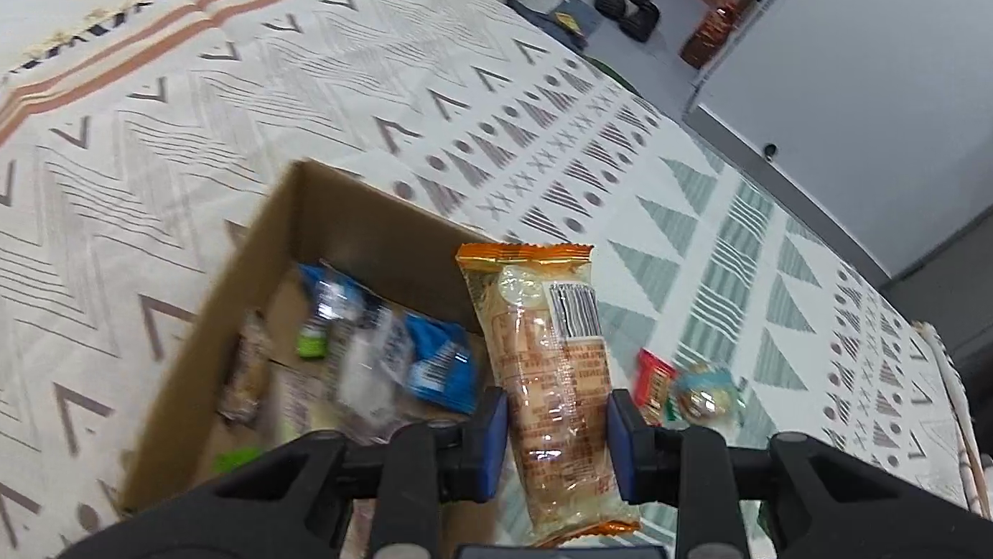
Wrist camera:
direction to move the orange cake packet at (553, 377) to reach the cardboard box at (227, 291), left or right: left
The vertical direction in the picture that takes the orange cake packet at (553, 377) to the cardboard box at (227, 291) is up.
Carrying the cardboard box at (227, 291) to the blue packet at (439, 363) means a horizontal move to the right in the frame.
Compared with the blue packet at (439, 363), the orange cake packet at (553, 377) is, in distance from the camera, closer.
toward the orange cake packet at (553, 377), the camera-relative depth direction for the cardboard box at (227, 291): closer
